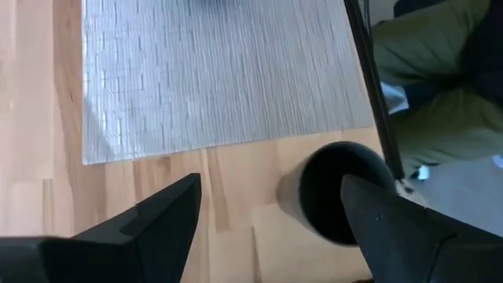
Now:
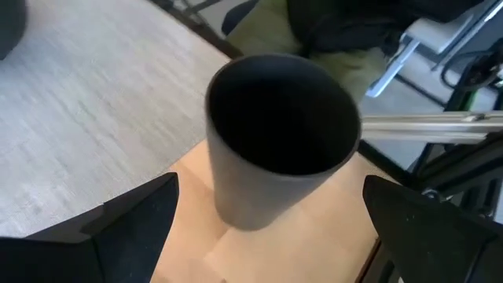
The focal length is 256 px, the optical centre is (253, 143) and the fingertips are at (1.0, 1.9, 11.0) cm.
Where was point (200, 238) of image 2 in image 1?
[257, 196]
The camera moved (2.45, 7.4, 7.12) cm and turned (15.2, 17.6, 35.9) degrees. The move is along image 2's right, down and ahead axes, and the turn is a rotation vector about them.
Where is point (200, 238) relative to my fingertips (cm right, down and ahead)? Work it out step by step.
Match in image 1: (257, 196)
Lens distortion: small
With the camera's turn undone = (257, 196) rotated by (-15.2, -17.6, -35.9) degrees = (235, 282)
Disparity in y = 282 - 238 = 44 px
Pixels from centre = 282 - 143 = 139 px
Depth = (focal length * move down - pixels from centre * move ahead) / disparity = (256 * 7.4 - 139 * 7.12) / 44 = (1894.4 - 989.68) / 44 = 904.72 / 44 = 20.6 cm
Right of the camera = (x - centre x) * depth / focal length = (200 - 253) * 20.6 / 256 = -4.3 cm
Down from the camera = (y - centre y) * depth / focal length = (238 - 143) * 20.6 / 256 = 7.6 cm
Offset = (right, down, depth) - fingertips = (-4.3, 7.6, 20.6) - (1.0, 1.9, 11.0) = (-5.3, 5.7, 9.6) cm
Between the fingers? no
